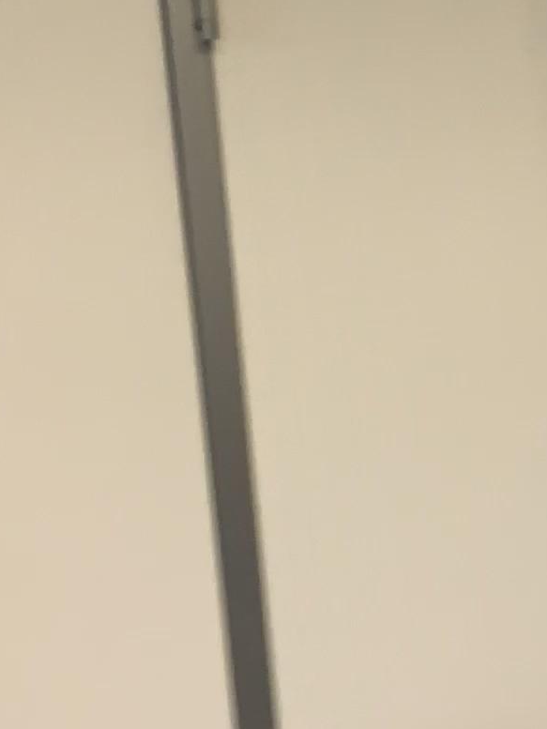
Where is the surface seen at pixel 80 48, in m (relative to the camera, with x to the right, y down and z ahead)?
(-0.24, -0.38, 1.83)

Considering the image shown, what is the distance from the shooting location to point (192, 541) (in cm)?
200

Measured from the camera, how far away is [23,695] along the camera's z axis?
194 cm

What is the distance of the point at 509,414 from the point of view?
2192 millimetres

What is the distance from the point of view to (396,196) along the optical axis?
6.73 feet

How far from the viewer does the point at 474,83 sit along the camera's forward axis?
6.81ft

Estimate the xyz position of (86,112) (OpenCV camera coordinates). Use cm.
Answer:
(-23, -31, 184)

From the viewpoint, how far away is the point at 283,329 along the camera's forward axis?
2008mm

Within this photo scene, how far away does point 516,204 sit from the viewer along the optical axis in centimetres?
214

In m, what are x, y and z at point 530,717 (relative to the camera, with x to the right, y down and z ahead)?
(0.38, 0.52, 2.29)

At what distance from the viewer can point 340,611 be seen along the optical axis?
83.4 inches

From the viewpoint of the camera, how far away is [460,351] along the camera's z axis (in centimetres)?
214
